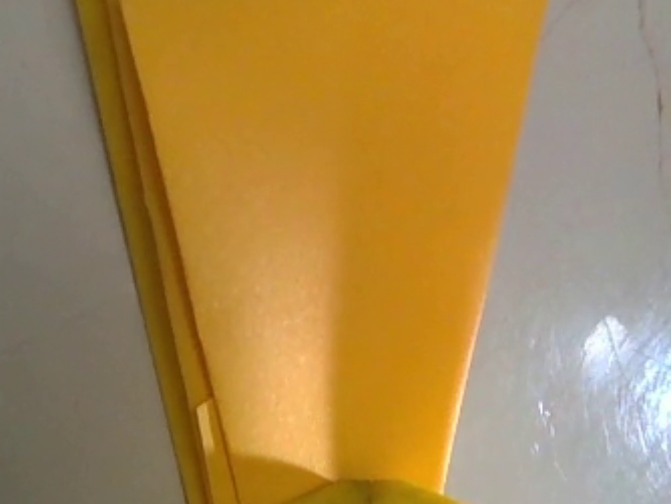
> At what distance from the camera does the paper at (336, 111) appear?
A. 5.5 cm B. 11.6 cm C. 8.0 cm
C
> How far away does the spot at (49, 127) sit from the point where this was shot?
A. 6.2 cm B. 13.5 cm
A
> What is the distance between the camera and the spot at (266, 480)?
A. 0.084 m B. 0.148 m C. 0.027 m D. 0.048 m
A
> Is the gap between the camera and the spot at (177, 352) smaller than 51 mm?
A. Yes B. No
B
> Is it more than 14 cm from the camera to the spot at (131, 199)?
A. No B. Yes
A
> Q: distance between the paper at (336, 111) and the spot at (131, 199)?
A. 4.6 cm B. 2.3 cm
B
